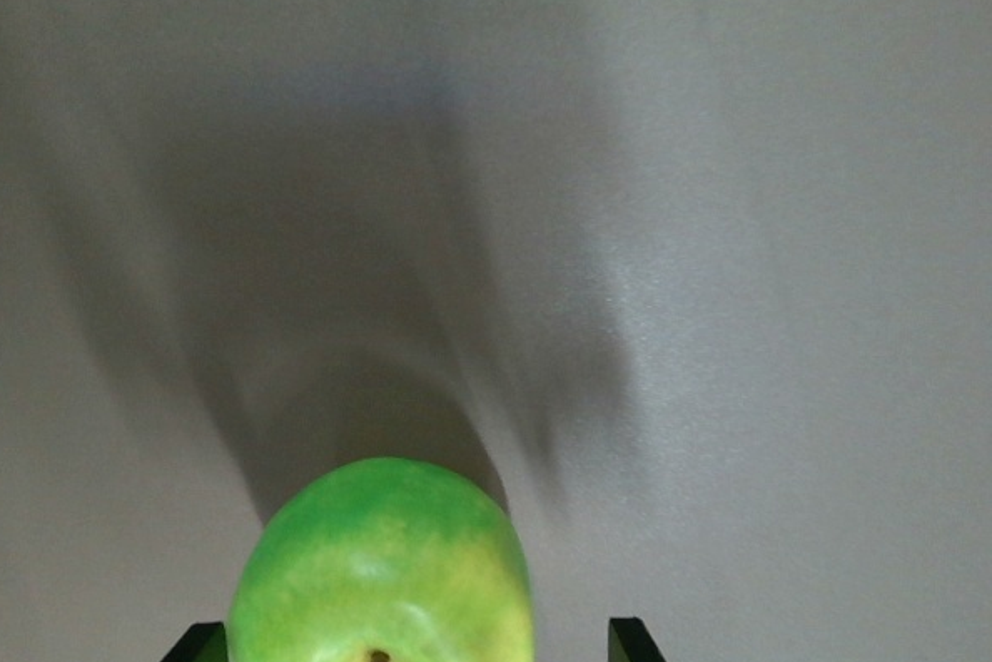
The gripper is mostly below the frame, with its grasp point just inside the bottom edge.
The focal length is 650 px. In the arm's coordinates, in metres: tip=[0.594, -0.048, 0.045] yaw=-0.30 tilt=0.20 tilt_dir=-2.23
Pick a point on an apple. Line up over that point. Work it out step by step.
Apple: at (381, 644)
Where the gripper would land: (418, 631)
Offset right in the image ≈ -0.005 m
Offset up in the image ≈ 0.011 m (as if seen from straight overhead; perspective puts the point's pixel below the landing spot)
Image right, in the arm's axes = (cos(yaw), sin(yaw)) = (cos(-0.30), sin(-0.30)) = (0.955, -0.296)
Image up, in the arm's axes = (-sin(yaw), cos(yaw)) = (0.296, 0.955)
Move = offset right × image right + offset up × image up = -0.005 × (0.955, -0.296) + 0.011 × (0.296, 0.955) = (-0.002, 0.012) m
Goal = tip + move = (0.594, -0.048) + (-0.002, 0.012) = (0.592, -0.036) m
Length of the move = √((-0.002)² + 0.012²) = 0.012 m
Lined up already (within 0.02 m)? 0.012 < 0.02, so yes
